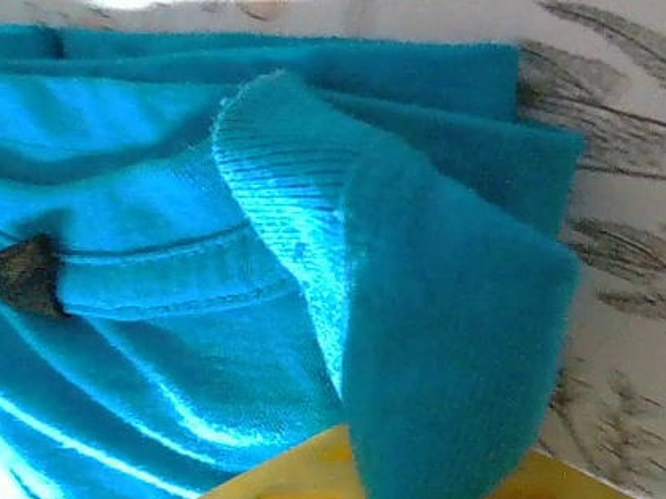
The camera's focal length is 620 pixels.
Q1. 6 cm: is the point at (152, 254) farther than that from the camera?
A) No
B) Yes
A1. B) Yes

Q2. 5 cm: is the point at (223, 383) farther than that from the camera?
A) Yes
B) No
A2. A) Yes

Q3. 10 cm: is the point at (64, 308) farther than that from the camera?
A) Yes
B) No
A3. A) Yes

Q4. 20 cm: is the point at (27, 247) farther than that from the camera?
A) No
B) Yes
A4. A) No

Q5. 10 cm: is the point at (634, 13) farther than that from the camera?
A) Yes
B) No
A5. B) No

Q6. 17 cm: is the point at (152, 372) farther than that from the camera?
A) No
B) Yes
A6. A) No

